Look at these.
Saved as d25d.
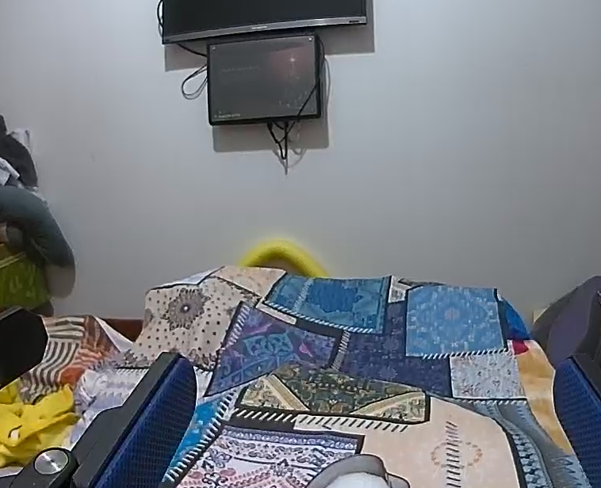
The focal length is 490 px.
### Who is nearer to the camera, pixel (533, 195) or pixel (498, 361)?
Pixel (498, 361) is closer.

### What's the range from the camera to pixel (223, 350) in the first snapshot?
I'd say 2.7 feet.

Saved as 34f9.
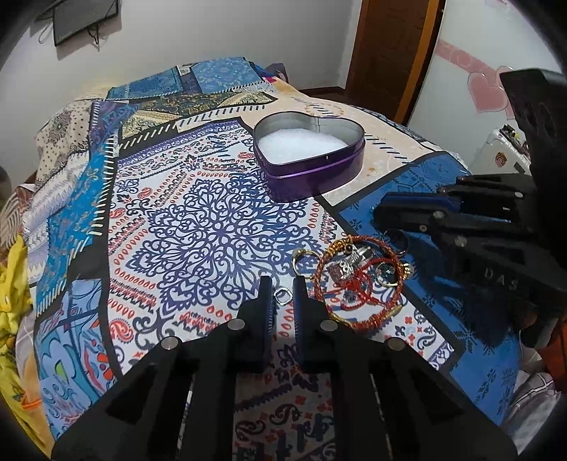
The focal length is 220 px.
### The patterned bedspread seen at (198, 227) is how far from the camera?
I'd say 0.5 feet.

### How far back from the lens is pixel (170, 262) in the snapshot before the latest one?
The depth is 6.1 feet.

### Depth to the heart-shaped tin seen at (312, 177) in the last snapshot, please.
Roughly 0.5 feet from the viewpoint.

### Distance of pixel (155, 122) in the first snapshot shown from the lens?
About 5.7 feet from the camera.

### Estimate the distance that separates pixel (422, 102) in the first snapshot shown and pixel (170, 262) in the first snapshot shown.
roughly 3.6 feet

